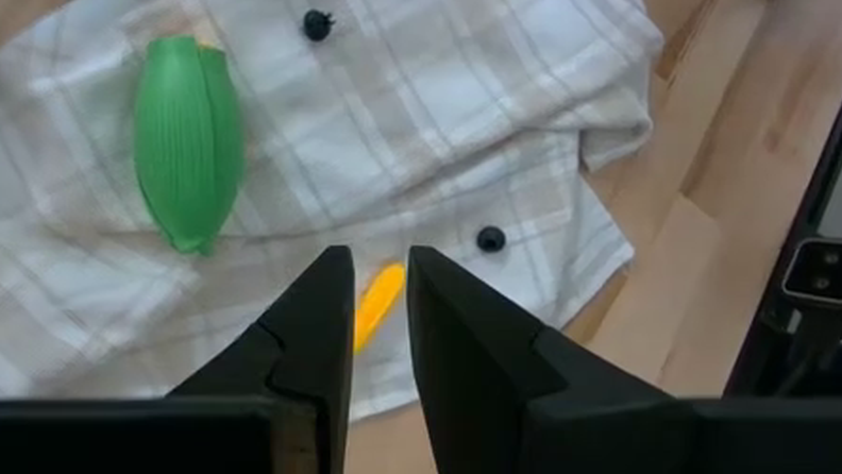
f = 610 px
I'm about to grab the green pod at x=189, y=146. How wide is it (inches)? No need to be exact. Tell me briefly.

Measured across, the green pod at x=189, y=146 comes to 2in.

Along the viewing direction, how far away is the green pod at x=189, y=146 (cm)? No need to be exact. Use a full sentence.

The green pod at x=189, y=146 lies at roughly 24cm from the camera.

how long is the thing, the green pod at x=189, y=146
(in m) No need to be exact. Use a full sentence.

The span of the green pod at x=189, y=146 along its longest direction is 0.09m.

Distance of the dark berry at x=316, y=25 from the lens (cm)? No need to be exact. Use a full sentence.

In camera coordinates, the dark berry at x=316, y=25 has a depth of 30cm.

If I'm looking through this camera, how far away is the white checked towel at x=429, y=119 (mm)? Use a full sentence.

The range from the camera to the white checked towel at x=429, y=119 is 327mm.

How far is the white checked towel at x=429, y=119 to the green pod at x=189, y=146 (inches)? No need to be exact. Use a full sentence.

The distance of the white checked towel at x=429, y=119 from the green pod at x=189, y=146 is about 5in.

